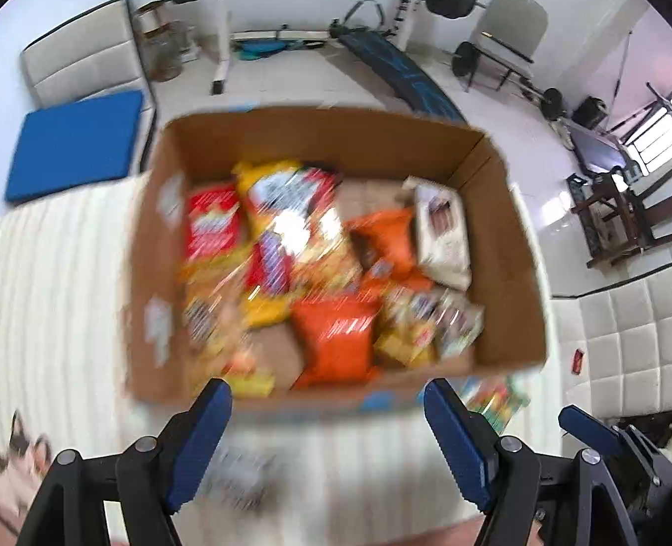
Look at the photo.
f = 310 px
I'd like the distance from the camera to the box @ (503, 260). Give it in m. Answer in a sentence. The distance between the lens and the box @ (503, 260) is 0.271 meters.
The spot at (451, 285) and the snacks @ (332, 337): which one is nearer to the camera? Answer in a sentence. Between the spot at (451, 285) and the snacks @ (332, 337), the one that comes first in depth is the snacks @ (332, 337).
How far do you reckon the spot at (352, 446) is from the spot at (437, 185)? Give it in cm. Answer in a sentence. The 3D distance between the spot at (352, 446) and the spot at (437, 185) comes to 31.8 centimeters.
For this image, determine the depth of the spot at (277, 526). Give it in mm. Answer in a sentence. The z-distance from the camera to the spot at (277, 526) is 225 millimeters.
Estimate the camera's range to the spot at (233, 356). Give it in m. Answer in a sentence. The distance between the lens and the spot at (233, 356) is 0.238 meters.
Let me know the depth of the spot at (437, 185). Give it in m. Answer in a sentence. The z-distance from the camera to the spot at (437, 185) is 0.366 meters.
